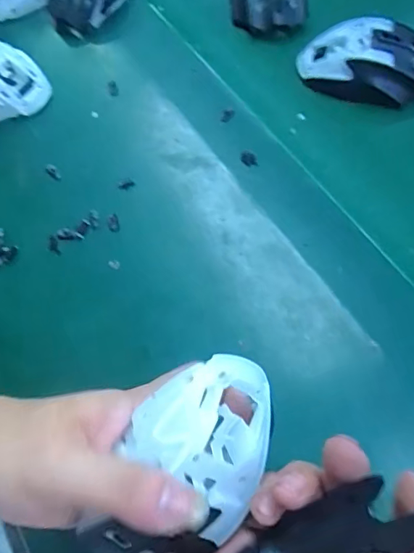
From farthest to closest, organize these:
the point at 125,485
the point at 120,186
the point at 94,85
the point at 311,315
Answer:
the point at 94,85 → the point at 120,186 → the point at 311,315 → the point at 125,485

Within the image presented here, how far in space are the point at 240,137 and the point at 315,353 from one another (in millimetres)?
189

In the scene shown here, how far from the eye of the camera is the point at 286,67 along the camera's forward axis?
43.3 centimetres

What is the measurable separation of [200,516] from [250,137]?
0.972ft

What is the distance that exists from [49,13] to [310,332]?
0.41m

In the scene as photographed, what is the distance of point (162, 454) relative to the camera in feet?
0.68

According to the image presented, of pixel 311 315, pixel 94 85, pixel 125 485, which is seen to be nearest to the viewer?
pixel 125 485

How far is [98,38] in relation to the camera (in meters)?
0.46

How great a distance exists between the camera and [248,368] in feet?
0.76

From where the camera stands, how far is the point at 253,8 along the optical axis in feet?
1.49

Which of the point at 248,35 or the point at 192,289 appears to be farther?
the point at 248,35

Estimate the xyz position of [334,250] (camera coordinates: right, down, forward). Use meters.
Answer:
(0.096, -0.019, 0.357)

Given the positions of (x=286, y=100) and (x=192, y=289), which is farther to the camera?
(x=286, y=100)

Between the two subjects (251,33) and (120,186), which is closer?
(120,186)

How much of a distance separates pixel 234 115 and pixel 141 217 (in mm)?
122

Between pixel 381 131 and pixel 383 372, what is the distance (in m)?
0.21

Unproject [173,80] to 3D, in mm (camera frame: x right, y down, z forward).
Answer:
(-31, -180, 435)

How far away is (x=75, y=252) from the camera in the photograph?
14.52 inches

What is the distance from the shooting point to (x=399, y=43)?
402 mm

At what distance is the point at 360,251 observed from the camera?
0.35 metres

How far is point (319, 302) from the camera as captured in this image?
1.103 feet

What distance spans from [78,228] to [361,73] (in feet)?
0.90

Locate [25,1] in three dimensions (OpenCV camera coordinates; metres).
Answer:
(-0.182, -0.275, 0.475)
